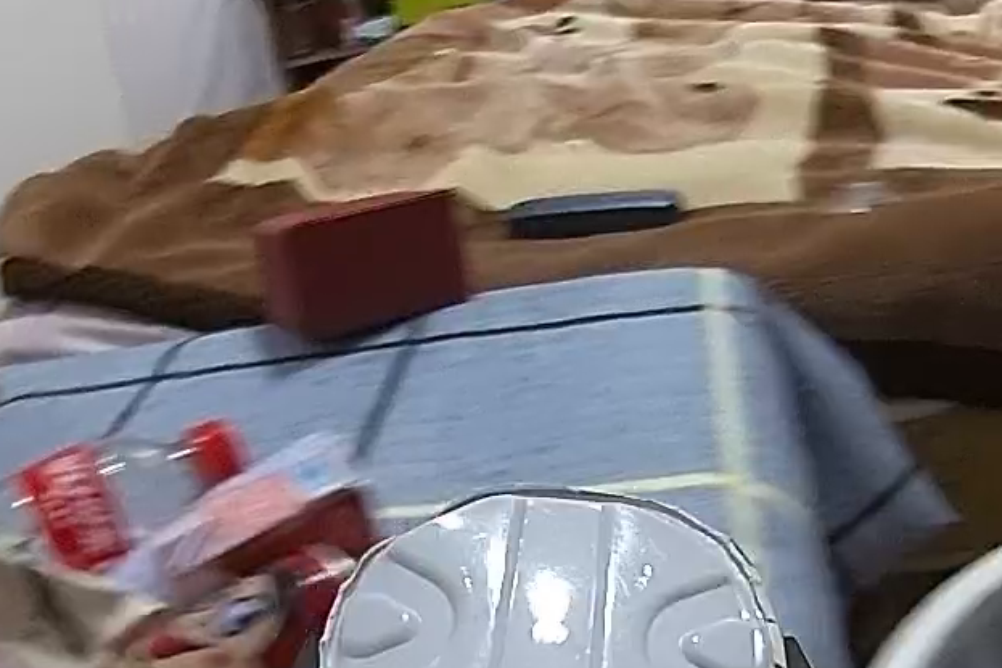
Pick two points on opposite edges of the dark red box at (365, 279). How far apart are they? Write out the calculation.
Actual size ≈ 7.0 cm
Opposite edges: (351, 201), (374, 327)
Size in pixels = √((374 - 351)² + (327 - 201)²) = 128 px
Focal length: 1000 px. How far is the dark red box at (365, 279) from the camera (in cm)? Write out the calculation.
Depth = focal length × actual size / size in pixels = 1000 × 7.0 / 128 = 54.7 cm
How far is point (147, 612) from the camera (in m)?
0.288
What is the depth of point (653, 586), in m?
0.099
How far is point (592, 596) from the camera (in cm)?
9.8
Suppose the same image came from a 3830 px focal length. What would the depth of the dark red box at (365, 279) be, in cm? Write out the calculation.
Depth = focal length × actual size / size in pixels = 3830 × 7.0 / 128 = 209.5 cm
